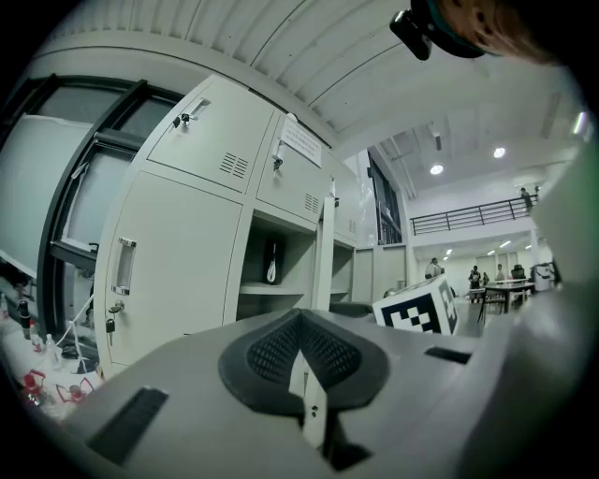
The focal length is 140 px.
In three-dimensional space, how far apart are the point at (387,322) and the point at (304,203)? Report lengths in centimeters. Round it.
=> ~43 centimeters
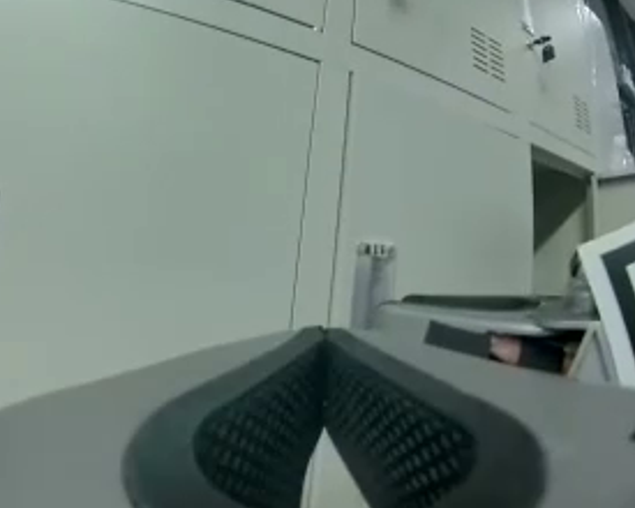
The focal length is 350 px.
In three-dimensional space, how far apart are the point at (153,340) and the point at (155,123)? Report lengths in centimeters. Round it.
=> ~14 centimeters
